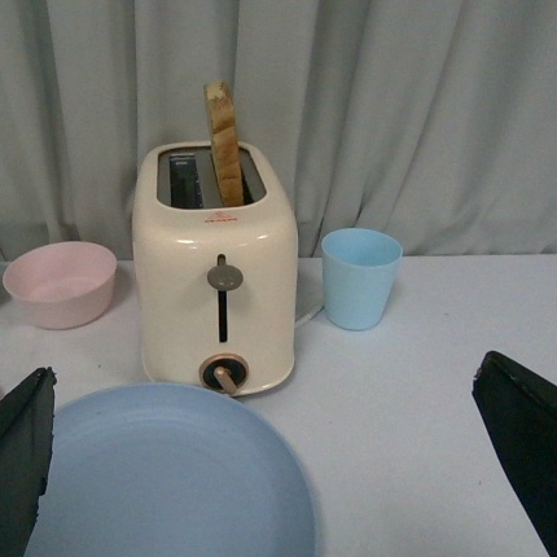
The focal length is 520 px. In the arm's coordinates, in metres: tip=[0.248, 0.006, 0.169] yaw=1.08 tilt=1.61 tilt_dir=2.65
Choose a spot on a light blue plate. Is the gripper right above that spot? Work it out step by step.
Light blue plate: at (169, 477)
Going straight down, the gripper lands: below the image
Offset right in the image ≈ -0.040 m
Offset up in the image ≈ 0.172 m
Image right, in the arm's axes = (cos(yaw), sin(yaw)) = (cos(1.08), sin(1.08)) = (0.471, 0.882)
Image up, in the arm's axes = (-sin(yaw), cos(yaw)) = (-0.882, 0.471)
Move = offset right · image right + offset up · image up = -0.040 · (0.471, 0.882) + 0.172 · (-0.882, 0.471) = (-0.171, 0.046) m
New position = tip + move = (0.248, 0.006) + (-0.171, 0.046) = (0.077, 0.052) m
Distance to move = √((-0.171)² + 0.046²) = 0.177 m
Lined up (within 0.02 m)? 0.177 ≥ 0.02, so no
